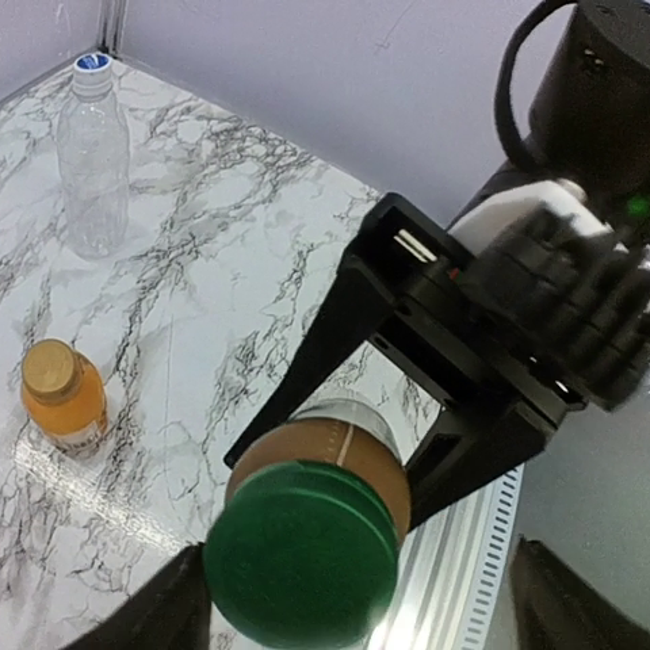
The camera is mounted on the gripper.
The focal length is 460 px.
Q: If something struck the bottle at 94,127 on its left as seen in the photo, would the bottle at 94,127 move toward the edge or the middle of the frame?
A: the middle
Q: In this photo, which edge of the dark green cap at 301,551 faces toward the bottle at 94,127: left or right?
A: left
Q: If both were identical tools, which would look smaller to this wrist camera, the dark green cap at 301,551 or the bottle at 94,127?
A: the bottle
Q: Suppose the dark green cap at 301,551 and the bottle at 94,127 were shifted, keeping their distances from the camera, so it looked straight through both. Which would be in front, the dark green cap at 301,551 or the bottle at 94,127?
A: the dark green cap
